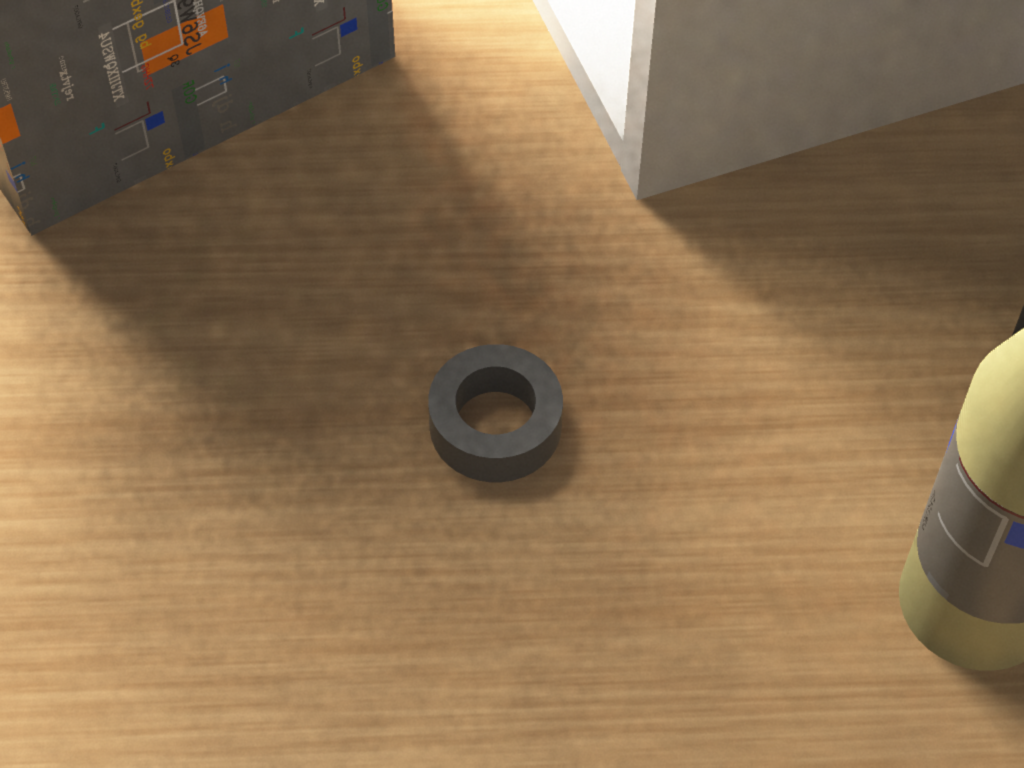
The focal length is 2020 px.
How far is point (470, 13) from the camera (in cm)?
93.9
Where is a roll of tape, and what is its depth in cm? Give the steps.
Pixel: (502, 377)
Edges: (495, 344), (495, 481)
Apparent span = 481 − 344 = 137 px
Physical span ≈ 5.7 cm
Distance = focal length × physical span / apparent span = 2020 × 5.7 / 137 = 84.0 cm
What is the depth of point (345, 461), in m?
0.807
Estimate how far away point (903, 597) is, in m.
0.768
